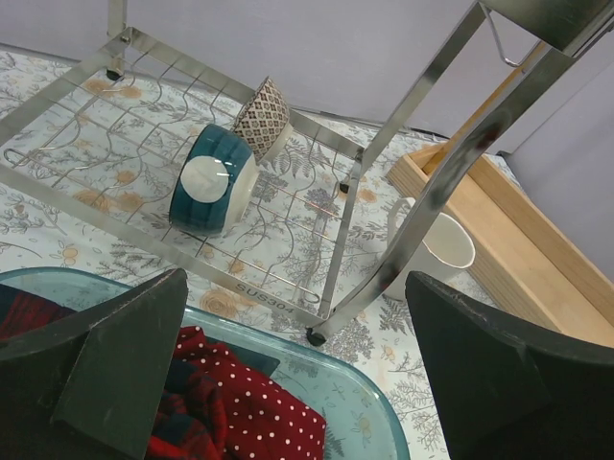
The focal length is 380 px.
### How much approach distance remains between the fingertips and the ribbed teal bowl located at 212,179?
approx. 6.7 in

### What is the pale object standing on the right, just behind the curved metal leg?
A white mug

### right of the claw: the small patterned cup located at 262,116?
no

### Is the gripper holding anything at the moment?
No, the gripper's jaws are open and nothing is held between them.

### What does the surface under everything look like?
White with a grey and tan floral pattern

